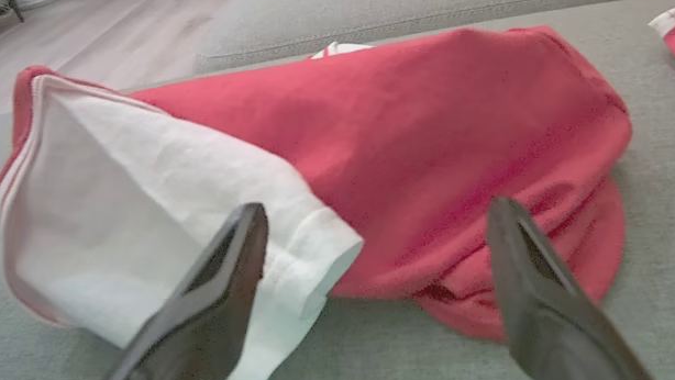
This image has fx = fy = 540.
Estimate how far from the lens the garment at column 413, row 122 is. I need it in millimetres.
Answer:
184
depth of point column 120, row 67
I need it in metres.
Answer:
1.90
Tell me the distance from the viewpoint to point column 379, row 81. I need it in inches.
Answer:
7
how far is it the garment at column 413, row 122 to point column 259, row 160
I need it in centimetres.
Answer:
5
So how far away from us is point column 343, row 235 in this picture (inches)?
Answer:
7
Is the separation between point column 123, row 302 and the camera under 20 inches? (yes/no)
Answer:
Yes.
